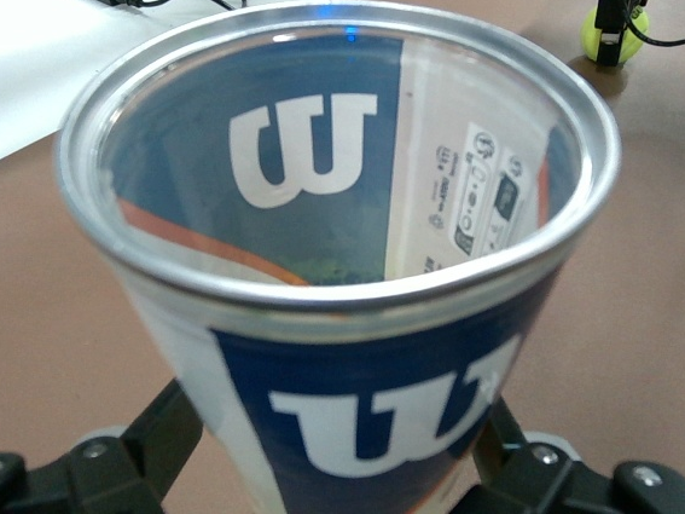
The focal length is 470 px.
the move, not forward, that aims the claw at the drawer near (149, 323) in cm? The camera can't see the drawer from here.
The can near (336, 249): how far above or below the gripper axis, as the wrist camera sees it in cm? Up 5.7 centimeters
